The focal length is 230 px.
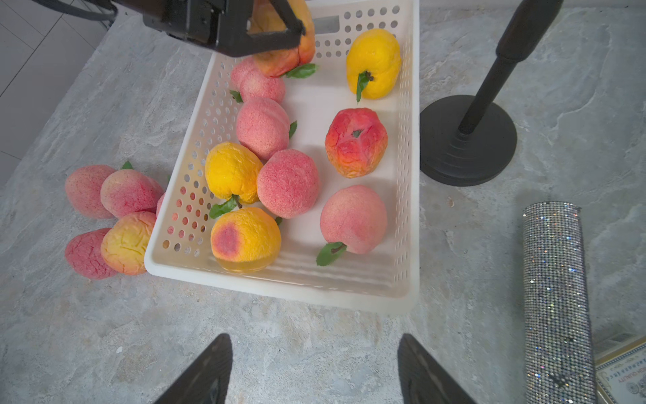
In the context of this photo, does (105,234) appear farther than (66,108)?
No

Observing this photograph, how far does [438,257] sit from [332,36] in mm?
303

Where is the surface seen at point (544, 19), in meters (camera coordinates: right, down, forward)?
(0.156, -0.122, 0.153)

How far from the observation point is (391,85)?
293mm

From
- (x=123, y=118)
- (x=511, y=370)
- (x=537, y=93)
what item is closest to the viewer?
(x=511, y=370)

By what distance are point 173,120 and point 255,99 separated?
0.228 metres

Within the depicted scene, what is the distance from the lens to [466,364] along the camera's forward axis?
0.705 feet

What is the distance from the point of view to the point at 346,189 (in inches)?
9.13

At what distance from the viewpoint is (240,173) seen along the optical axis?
26.0 centimetres

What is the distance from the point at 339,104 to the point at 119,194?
31.5 centimetres

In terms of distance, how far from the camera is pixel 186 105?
16.24 inches

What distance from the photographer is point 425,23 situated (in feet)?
1.161

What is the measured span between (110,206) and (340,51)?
36.8 centimetres

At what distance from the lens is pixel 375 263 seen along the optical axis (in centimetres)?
25.9

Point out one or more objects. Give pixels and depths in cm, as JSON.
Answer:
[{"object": "black stand", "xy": [469, 140], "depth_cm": 26.3}, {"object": "basket", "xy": [280, 290], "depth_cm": 18.9}, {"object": "grey tabletop", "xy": [315, 350], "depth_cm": 24.4}, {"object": "glittery cylinder", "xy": [555, 297], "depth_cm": 18.9}]

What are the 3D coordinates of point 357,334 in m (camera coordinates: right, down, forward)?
(0.047, 0.120, 0.241)

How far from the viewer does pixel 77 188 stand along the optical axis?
301mm

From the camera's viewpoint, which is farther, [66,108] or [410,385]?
[66,108]
